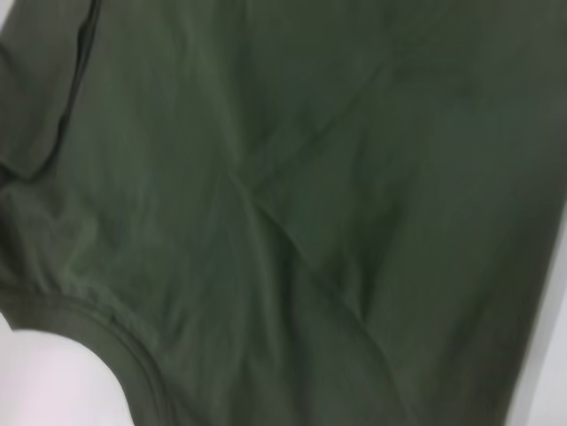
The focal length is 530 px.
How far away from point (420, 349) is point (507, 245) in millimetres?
61

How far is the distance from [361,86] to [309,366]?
15.1cm

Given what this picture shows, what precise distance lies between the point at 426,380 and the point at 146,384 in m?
0.176

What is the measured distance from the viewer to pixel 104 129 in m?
0.397

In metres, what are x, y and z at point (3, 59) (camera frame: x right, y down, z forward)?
(-0.248, -0.136, 0.471)

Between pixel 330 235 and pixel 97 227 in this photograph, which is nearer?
pixel 330 235

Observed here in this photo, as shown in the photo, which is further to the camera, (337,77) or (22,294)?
(22,294)

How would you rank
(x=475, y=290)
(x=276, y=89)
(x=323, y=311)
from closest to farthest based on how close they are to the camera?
1. (x=475, y=290)
2. (x=323, y=311)
3. (x=276, y=89)

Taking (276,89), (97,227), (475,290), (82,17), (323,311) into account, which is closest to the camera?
(475,290)

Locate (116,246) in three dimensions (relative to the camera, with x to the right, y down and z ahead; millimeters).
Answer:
(-117, 21, 366)

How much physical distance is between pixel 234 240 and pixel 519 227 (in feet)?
0.510

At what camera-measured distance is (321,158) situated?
11.65 inches

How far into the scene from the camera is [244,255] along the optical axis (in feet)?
1.016

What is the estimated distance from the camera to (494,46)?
0.258m

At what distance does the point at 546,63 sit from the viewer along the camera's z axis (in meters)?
0.243

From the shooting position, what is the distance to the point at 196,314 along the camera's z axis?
1.052ft

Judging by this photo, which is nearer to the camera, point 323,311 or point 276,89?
point 323,311

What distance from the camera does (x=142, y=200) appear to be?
36.3cm

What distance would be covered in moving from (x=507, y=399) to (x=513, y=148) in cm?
10.9

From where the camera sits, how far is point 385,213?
0.269 metres

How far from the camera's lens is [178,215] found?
1.125 ft

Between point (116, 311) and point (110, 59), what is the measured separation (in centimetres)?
19.0

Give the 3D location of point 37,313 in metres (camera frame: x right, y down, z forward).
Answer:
(-0.183, 0.072, 0.395)
